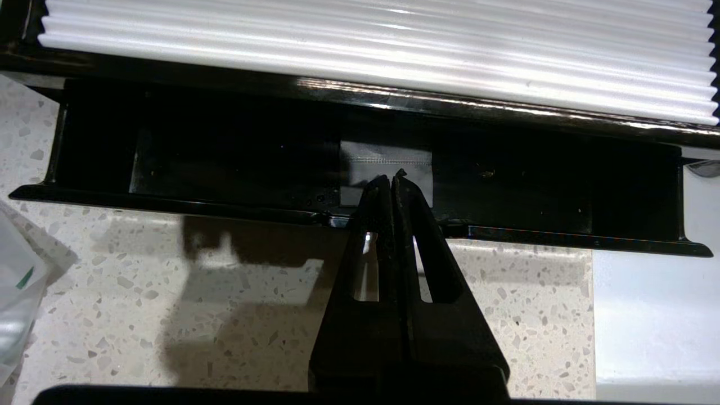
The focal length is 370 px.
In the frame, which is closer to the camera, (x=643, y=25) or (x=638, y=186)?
(x=643, y=25)

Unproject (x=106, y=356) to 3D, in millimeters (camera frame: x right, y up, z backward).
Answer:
(-101, -61, -146)

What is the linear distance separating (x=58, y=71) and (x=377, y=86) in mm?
81

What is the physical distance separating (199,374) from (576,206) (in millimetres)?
176

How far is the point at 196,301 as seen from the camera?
15.2 cm

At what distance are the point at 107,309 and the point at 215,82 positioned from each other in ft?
0.368

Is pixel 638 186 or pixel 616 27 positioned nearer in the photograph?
pixel 616 27

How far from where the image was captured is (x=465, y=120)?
10.3cm

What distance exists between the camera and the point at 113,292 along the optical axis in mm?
149

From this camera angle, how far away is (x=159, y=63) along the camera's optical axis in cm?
9.4

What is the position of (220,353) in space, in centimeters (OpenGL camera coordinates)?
(-5.7, -6.1, -15.1)

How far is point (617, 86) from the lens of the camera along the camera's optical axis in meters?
0.109

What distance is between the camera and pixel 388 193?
0.121 metres

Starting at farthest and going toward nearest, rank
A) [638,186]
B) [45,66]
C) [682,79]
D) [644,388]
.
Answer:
1. [644,388]
2. [638,186]
3. [682,79]
4. [45,66]

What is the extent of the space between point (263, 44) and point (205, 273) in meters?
0.099

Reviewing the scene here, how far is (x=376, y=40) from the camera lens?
4.02 inches

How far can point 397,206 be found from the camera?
0.114 m

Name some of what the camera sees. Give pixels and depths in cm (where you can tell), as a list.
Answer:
- black box [562,197]: 16.1 cm
- small clear sachet [385,168]
- clear packet [14,304]
